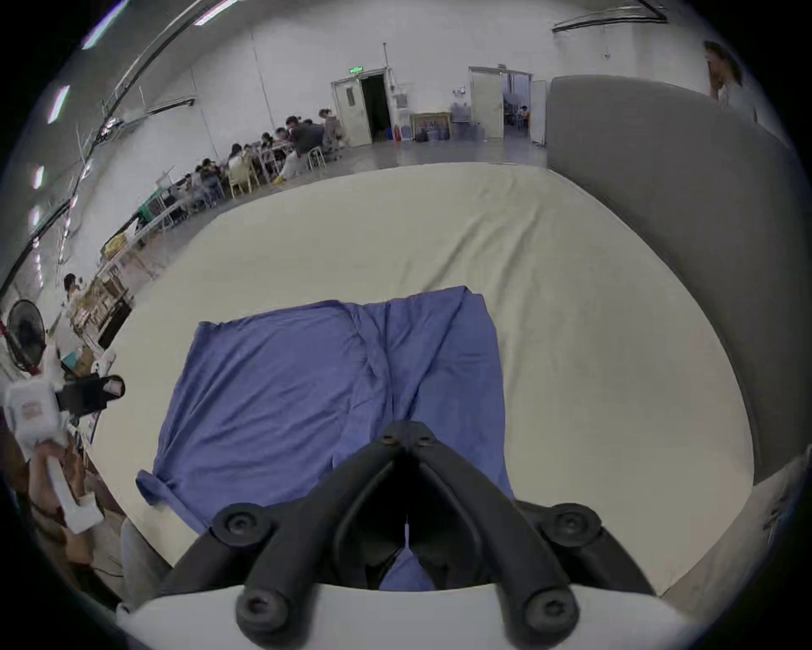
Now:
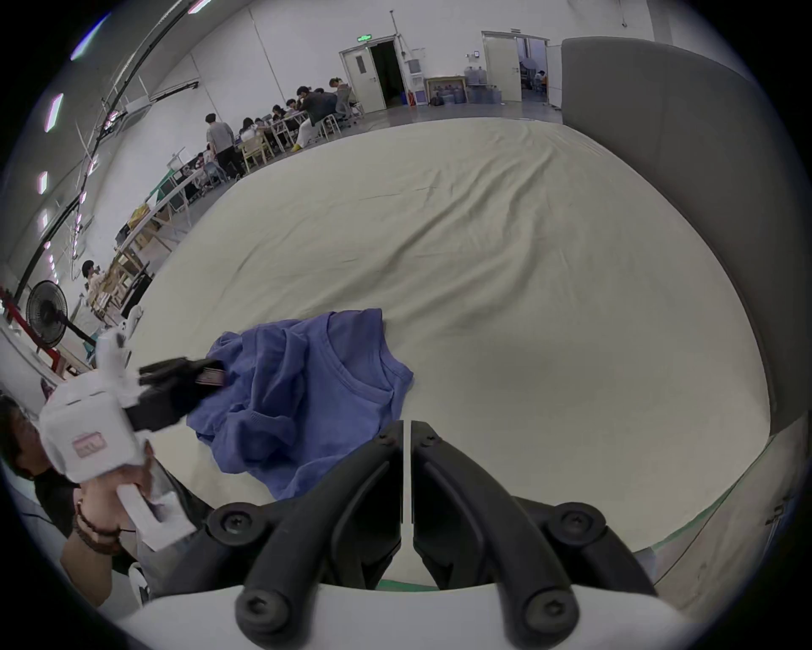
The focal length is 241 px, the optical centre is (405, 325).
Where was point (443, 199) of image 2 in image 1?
[418, 279]
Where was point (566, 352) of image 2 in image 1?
[541, 482]
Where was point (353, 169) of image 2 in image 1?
[327, 224]
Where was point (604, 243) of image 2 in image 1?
[595, 334]
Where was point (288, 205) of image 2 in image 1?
[257, 264]
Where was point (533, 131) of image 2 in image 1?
[517, 180]
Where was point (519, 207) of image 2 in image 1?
[504, 291]
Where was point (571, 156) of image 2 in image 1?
[558, 212]
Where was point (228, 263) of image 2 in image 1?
[193, 330]
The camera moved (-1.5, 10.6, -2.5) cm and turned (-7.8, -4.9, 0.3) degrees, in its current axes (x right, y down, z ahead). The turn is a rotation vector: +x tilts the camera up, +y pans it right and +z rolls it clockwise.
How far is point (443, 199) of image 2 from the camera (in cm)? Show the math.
Match in image 1: (418, 279)
Lens distortion: too large to triangulate
Depth by eye ≈ 41.6 cm
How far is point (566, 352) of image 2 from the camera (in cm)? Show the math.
Match in image 1: (541, 482)
Lens distortion: too large to triangulate
Depth by eye ≈ 22.1 cm
